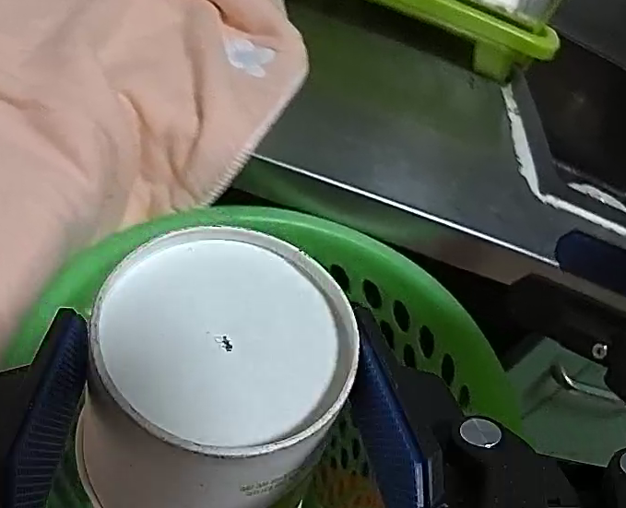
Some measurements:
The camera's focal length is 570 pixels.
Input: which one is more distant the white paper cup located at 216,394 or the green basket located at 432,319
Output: The green basket
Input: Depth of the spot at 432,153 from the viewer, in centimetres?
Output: 39.1 centimetres
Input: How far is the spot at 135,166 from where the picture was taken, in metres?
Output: 0.304 metres
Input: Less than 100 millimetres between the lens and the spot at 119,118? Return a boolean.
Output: False
